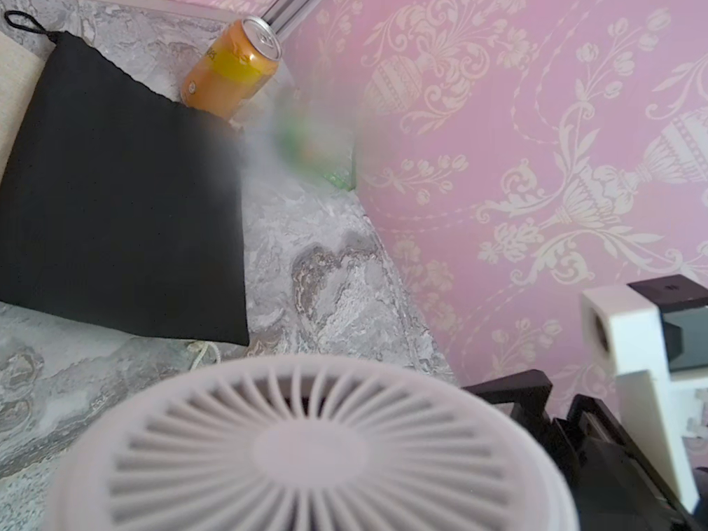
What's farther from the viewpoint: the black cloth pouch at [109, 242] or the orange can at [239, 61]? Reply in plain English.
Of the two, the black cloth pouch at [109, 242] and the orange can at [239, 61], the farther is the orange can.

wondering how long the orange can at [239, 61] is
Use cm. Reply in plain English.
The estimate for the length of the orange can at [239, 61] is 11.2 cm.

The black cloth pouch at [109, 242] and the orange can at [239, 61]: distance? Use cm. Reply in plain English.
Measured in 3D, the distance from the black cloth pouch at [109, 242] to the orange can at [239, 61] is 21.6 cm.

